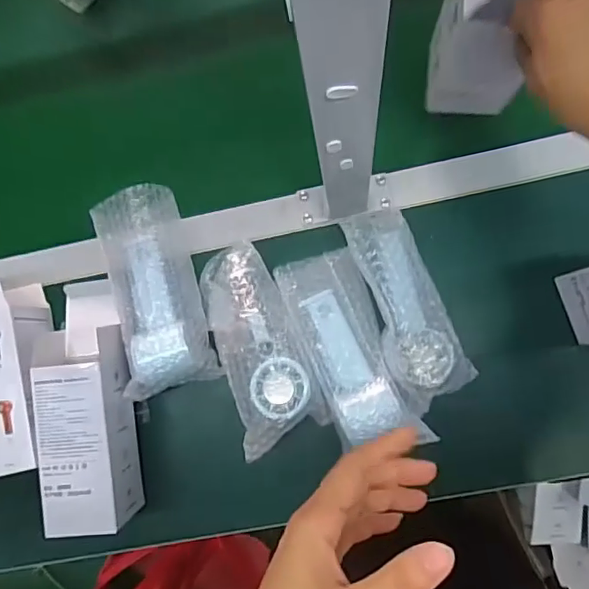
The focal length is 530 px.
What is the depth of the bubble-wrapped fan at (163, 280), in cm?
54.2
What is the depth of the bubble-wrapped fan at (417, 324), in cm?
49.5
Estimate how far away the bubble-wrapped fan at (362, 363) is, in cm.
51.5
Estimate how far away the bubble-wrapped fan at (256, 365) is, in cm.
53.0
